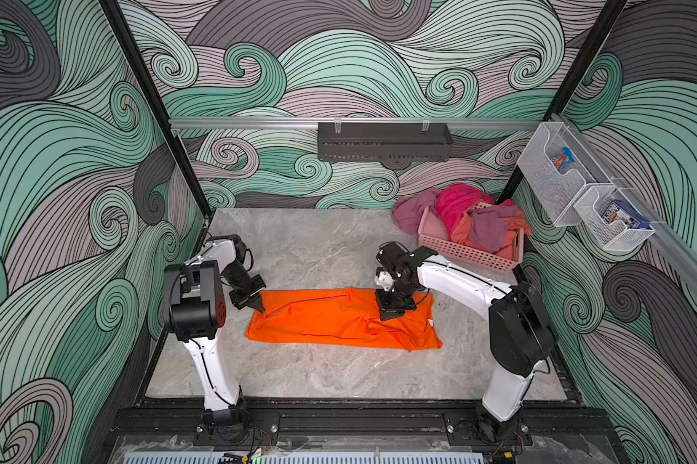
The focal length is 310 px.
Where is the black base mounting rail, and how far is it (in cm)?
(262, 426), 75.6 cm
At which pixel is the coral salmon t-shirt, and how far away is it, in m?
(460, 233), 1.089 m
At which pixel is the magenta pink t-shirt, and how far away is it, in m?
(453, 200), 1.106 m
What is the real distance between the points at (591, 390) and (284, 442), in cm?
81.5
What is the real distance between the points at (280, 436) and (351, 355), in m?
0.263
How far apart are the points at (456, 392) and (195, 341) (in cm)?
66.2
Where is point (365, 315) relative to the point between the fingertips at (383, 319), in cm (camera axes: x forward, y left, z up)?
5.7, 4.6, -0.3
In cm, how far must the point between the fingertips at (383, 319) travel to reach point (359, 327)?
8.7
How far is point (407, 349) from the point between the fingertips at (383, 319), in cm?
10.5
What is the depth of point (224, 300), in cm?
59.7
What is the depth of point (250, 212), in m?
1.241
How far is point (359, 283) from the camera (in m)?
1.025
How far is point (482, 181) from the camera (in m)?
1.177
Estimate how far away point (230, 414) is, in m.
0.641
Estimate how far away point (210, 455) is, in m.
0.716
